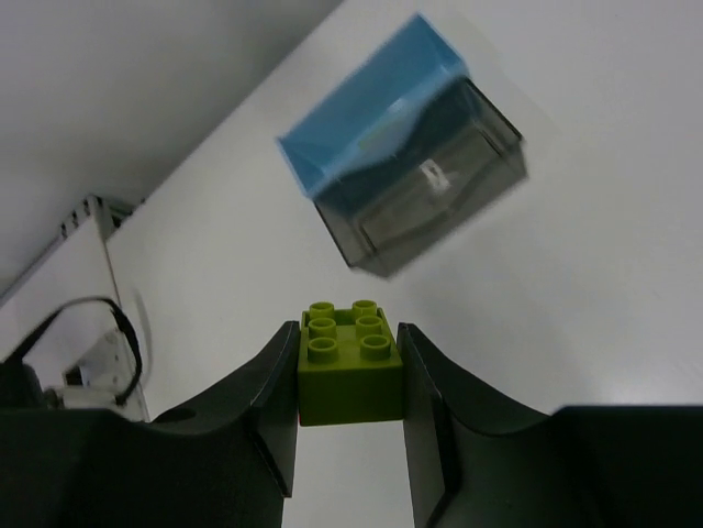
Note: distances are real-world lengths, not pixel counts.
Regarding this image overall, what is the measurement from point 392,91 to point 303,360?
352 millimetres

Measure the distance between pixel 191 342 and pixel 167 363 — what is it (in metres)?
0.04

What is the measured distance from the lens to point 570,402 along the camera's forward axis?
12.17 inches

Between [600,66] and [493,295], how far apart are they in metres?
0.21

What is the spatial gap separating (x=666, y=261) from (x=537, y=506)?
325mm

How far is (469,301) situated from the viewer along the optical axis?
35.9 centimetres

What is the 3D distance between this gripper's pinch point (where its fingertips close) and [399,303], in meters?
0.24

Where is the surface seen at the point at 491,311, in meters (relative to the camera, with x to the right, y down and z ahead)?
(0.107, 0.034, 0.349)

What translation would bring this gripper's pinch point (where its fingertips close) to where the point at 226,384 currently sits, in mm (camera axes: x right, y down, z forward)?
(-25, 3, -57)

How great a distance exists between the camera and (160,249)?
56.3 cm

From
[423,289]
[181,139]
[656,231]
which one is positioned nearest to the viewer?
[656,231]

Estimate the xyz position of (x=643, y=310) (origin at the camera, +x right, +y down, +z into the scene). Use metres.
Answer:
(0.199, 0.029, 0.301)

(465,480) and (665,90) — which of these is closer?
(465,480)

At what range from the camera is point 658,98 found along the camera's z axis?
1.070 ft

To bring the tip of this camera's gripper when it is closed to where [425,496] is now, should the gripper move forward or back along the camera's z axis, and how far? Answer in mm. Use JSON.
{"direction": "back", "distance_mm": 57}

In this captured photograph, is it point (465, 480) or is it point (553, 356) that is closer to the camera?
point (465, 480)

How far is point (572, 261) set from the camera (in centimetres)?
32.9

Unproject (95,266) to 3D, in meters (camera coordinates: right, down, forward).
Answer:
(-0.378, -0.004, 0.612)

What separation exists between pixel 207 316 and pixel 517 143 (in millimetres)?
373

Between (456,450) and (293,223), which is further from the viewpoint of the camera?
(293,223)

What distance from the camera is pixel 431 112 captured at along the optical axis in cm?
35.6

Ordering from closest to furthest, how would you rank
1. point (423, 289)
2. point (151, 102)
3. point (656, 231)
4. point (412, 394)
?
point (412, 394) < point (656, 231) < point (423, 289) < point (151, 102)

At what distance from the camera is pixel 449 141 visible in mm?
393

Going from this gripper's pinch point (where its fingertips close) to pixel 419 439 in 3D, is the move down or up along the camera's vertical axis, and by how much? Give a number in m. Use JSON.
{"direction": "down", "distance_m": 0.019}

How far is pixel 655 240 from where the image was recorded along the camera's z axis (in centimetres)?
30.7

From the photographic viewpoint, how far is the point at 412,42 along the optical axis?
378mm

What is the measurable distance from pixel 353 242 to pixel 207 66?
1.252 feet
